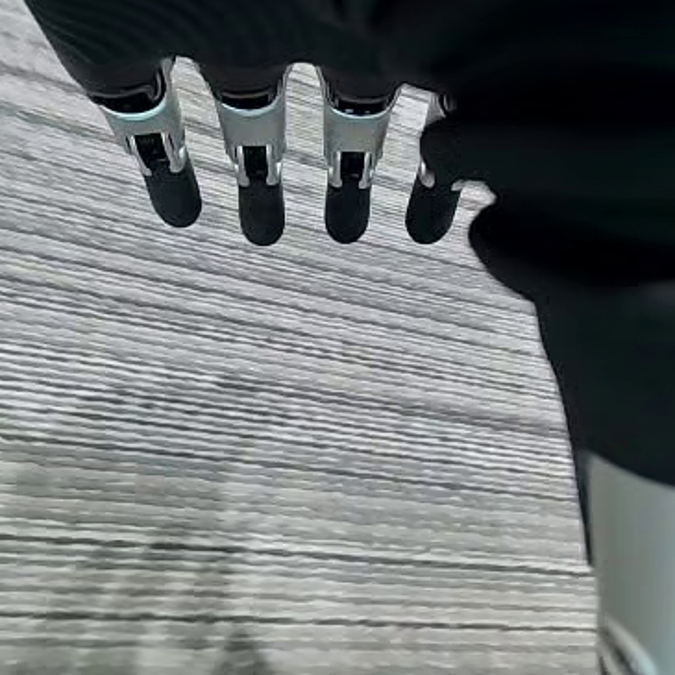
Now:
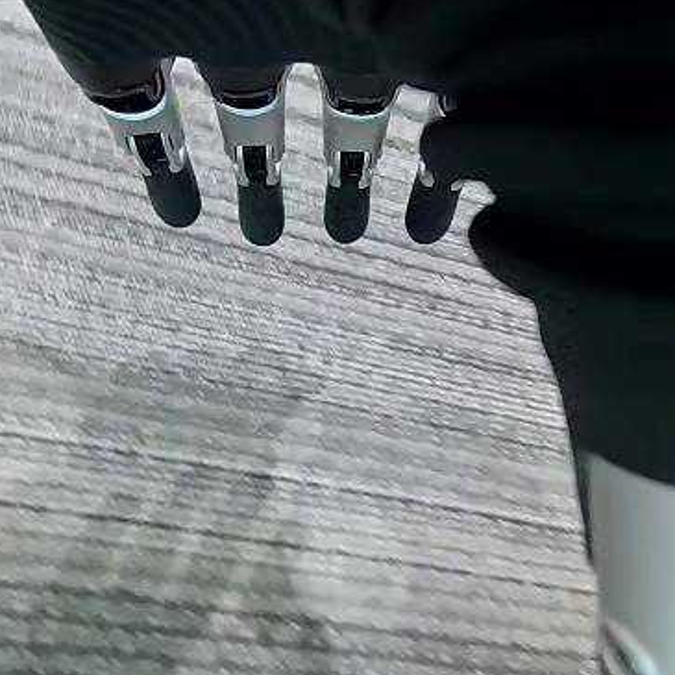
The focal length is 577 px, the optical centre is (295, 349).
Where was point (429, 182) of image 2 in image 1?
on the gripper
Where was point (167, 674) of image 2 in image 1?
out of view
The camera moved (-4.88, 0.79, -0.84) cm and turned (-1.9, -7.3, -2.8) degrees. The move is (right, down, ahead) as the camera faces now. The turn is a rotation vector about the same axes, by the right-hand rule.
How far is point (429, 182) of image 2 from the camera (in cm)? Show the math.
Same point in image 1: it moves with the camera, so can't triangulate
Depth by eye ≈ 16.2 cm
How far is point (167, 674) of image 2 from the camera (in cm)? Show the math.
Same point in image 1: out of view, so can't triangulate
Depth by eye ≈ 20.1 cm
